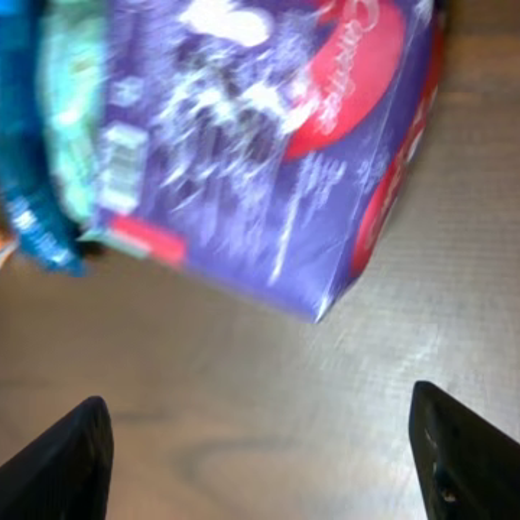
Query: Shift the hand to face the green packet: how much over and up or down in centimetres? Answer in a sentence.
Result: The in-plane displacement between the gripper axis and the green packet amounts to 8.1 cm left and 6.1 cm up.
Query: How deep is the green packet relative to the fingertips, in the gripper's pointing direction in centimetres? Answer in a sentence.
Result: The green packet lies ahead of the gripper tips, along the gripper axis, by 15.5 cm.
